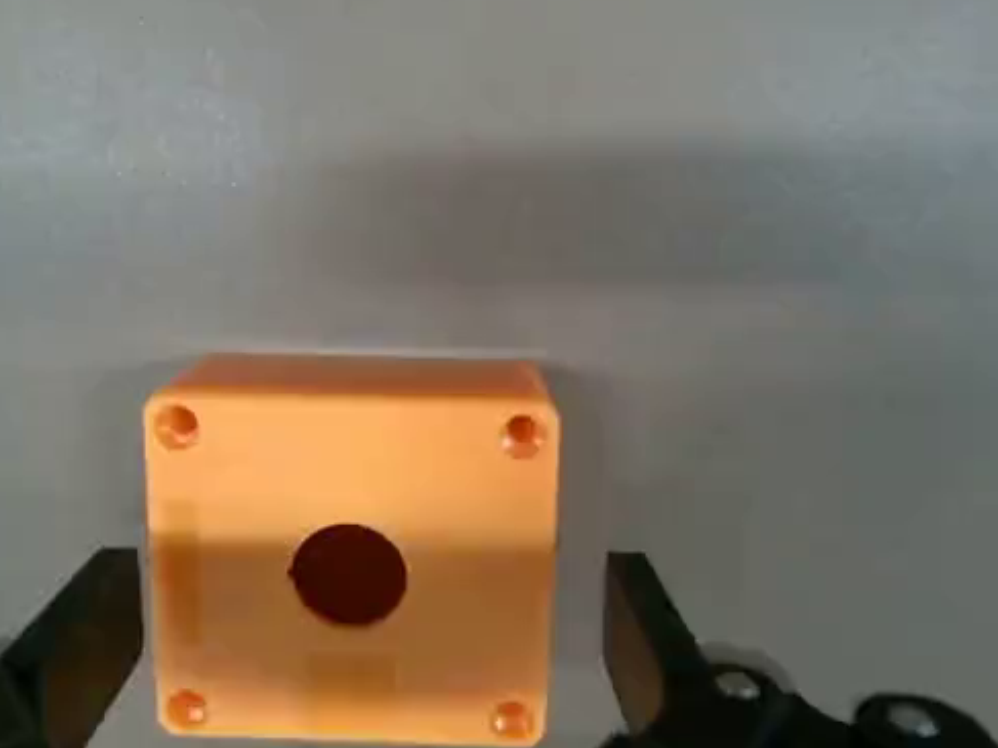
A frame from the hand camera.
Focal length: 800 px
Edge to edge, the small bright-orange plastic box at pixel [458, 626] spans 7.7 centimeters.
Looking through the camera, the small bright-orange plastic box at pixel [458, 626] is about 15.2 centimeters away.
